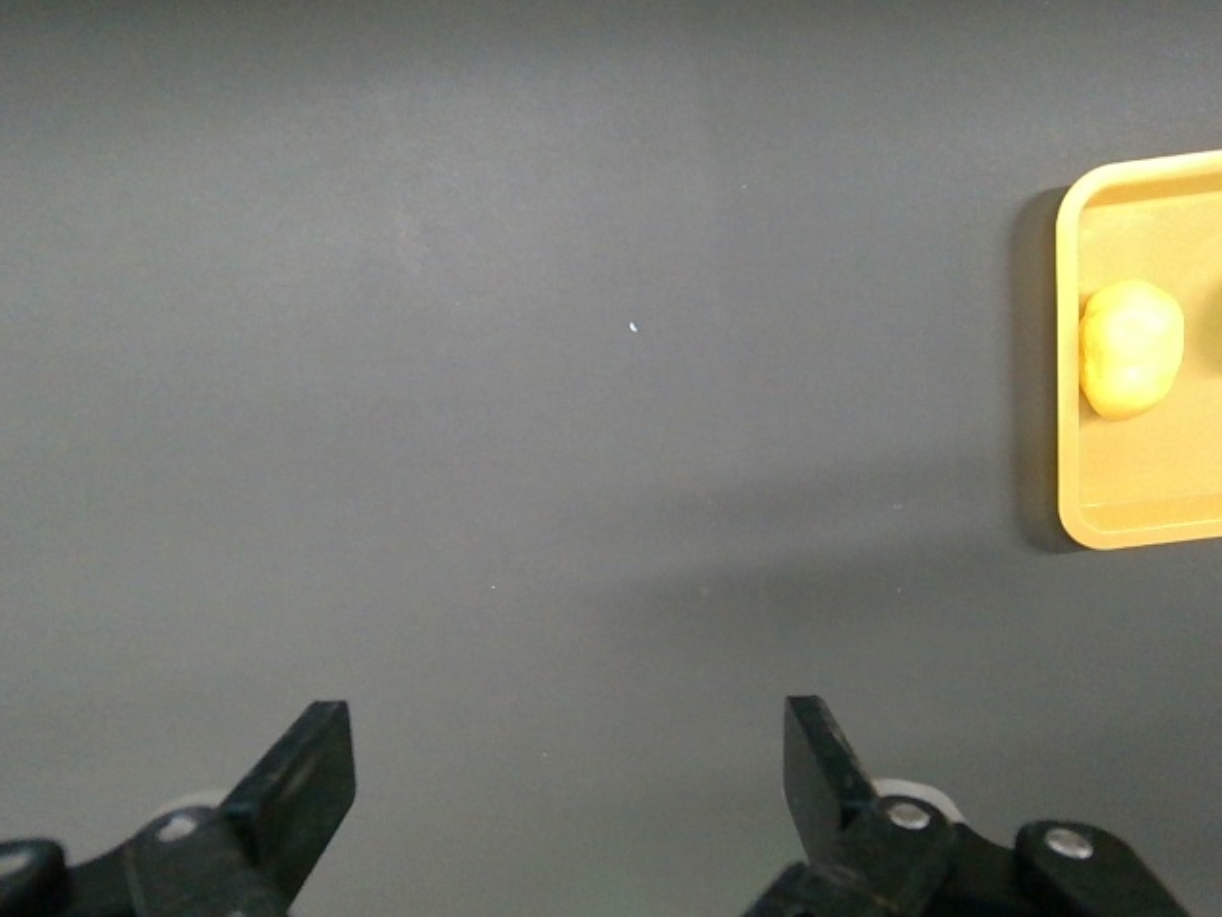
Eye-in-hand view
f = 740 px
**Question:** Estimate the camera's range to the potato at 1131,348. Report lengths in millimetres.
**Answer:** about 484 millimeters

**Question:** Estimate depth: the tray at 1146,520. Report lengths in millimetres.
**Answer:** about 535 millimeters

